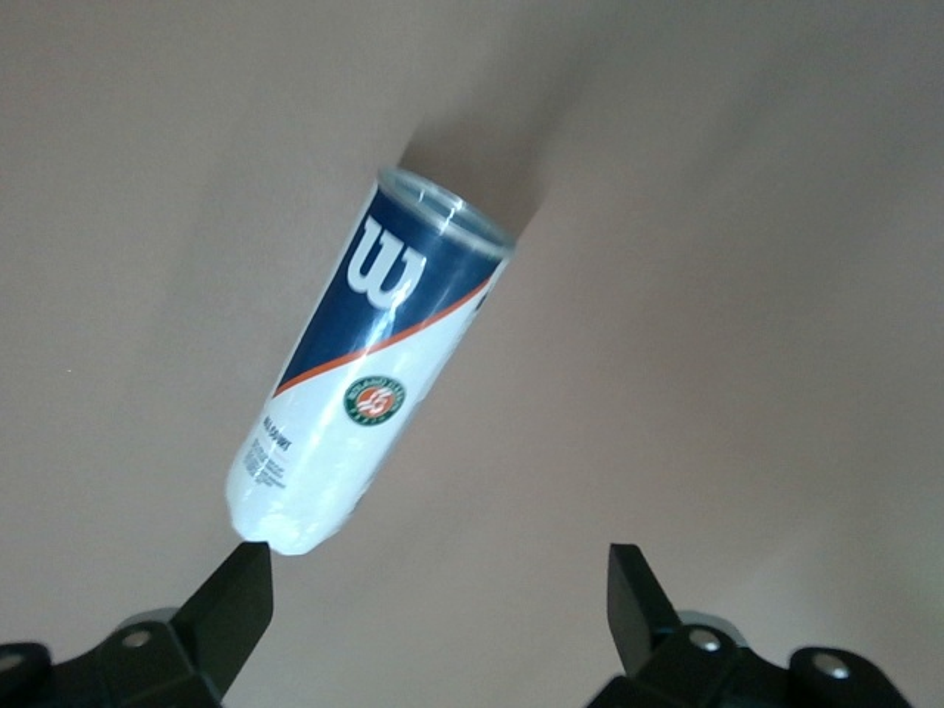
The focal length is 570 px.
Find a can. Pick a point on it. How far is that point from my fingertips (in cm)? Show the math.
Where the fingertips would meet: pixel (440, 576), depth ≈ 16.4 cm
Can: pixel (421, 264), depth ≈ 24.5 cm
Ahead = object depth − fingertip depth = 24.5 − 16.4 = 8.1 cm
Right of the fingertips ≈ -1.3 cm
Down from the fingertips ≈ -10.3 cm
Straight-line distance = √(ahead² + right² + down²) = √(8.1² + (-1.3)² + (-10.3)²) = 13.2 cm
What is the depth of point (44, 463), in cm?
37.1
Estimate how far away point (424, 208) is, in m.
0.24
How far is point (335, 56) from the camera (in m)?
0.28
